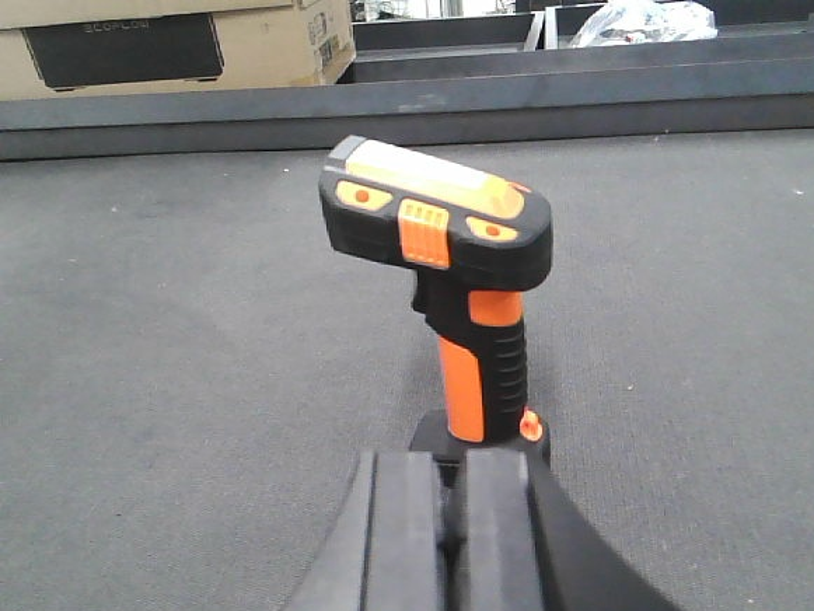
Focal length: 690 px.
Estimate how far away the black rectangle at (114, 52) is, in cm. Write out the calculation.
True size ≈ 23.6 cm
Opposite edges: (34, 58), (217, 45)
Apparent size = sqrt((217 - 34)^2 + (58 - 45)^2) = 183 px
Depth = focal length * true size / apparent size = 690 * 23.6 / 183 = 89.0 cm
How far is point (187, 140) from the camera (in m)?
0.89
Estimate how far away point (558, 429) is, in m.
0.41
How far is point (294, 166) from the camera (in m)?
0.83
